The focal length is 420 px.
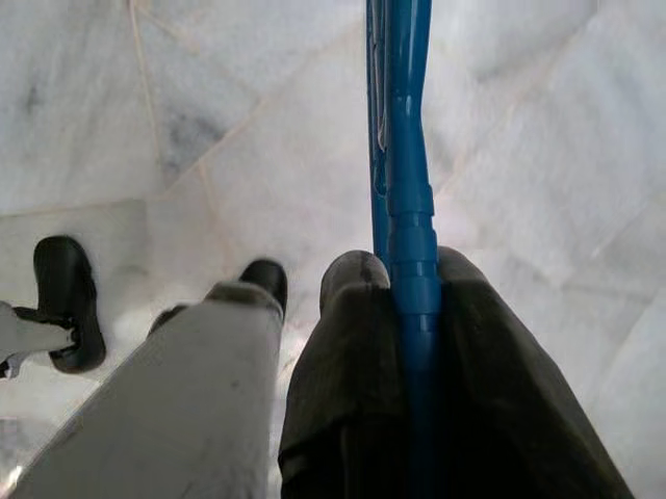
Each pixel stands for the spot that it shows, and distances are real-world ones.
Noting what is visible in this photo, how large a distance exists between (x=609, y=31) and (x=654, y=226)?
30.7 centimetres

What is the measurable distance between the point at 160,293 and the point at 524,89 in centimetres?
60.5

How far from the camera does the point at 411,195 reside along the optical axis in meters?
0.07

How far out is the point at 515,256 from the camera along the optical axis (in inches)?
25.36

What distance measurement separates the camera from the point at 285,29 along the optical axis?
23.06 inches

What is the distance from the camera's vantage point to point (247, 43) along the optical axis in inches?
23.01

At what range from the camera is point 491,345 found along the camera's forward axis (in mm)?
60

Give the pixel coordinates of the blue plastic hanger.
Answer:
(401,135)

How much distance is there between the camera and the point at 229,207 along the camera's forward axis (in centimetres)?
60.4

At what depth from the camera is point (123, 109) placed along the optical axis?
1.915 ft

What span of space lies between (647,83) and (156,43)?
28.20 inches

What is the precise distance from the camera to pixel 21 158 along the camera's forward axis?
0.58 meters

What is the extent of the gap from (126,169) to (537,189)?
601mm

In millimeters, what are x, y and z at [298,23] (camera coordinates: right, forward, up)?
(-47, 586, 309)

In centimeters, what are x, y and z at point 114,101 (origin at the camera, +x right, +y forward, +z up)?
(-30.0, 58.2, 19.9)
